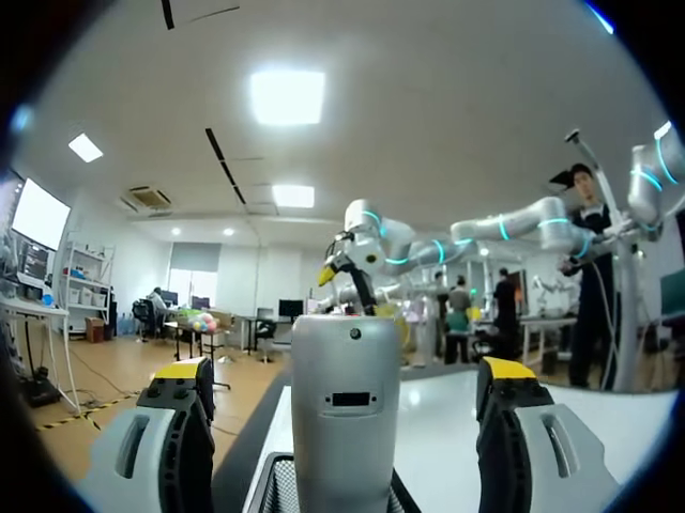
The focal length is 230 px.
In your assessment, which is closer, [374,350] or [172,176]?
[374,350]

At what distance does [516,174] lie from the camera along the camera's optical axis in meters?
2.291

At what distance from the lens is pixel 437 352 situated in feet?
7.245

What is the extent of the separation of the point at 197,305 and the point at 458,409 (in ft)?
17.642

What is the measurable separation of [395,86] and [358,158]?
1.082 metres

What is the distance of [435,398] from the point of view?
1.387ft

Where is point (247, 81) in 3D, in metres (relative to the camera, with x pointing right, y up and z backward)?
(-0.809, 1.483, -1.249)

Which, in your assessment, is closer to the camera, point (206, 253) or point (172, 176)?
point (172, 176)

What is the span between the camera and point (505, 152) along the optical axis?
1931 mm

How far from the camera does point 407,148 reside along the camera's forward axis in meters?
2.188

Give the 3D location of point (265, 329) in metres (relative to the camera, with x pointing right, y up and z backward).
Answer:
(-1.541, -1.230, -3.962)

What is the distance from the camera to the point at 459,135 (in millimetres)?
1866

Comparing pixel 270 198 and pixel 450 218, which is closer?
pixel 270 198

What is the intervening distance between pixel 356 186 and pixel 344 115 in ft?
4.249

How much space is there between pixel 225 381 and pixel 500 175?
176.40 inches

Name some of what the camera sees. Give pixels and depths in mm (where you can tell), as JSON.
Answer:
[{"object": "black mesh holder", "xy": [276, 495]}, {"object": "inspection probe", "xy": [345, 406], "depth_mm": 70}]

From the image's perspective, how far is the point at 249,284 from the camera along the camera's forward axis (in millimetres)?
4607

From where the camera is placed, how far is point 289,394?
17.68 inches
